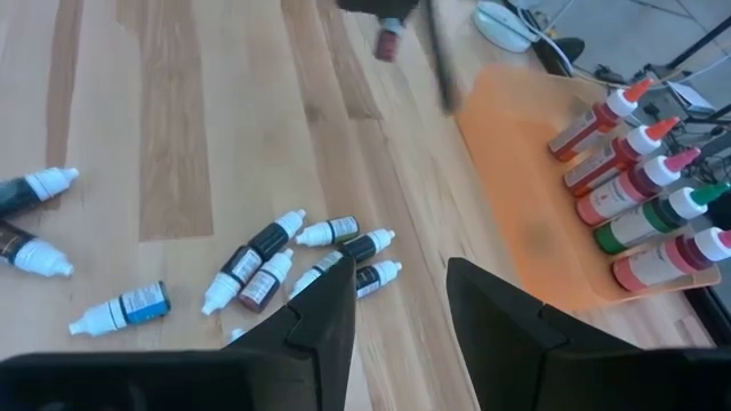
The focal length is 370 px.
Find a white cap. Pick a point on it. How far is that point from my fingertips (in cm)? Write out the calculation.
Where the fingertips would meet: at (402, 270), depth ≈ 10.9 cm
White cap: at (224, 289), depth ≈ 23.1 cm
Ahead = object depth − fingertip depth = 23.1 − 10.9 = 12.2 cm
Right of the fingertips ≈ -9.9 cm
Down from the fingertips ≈ 3.3 cm
Total distance = √(ahead² + right² + down²) = √(12.2² + (-9.9)² + 3.3²) = 16.1 cm
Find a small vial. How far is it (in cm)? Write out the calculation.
Position in the image: (141, 304)
Edge pixels: (113, 298), (124, 327)
Size in the image = √((124 − 113)² + (327 − 298)²) = 31 px
Actual size ≈ 1.7 cm
Depth = focal length × actual size / size in the image = 370 × 1.7 / 31 = 20.3 cm
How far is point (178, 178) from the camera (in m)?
0.27
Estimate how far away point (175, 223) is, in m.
0.26
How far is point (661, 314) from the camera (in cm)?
38.9
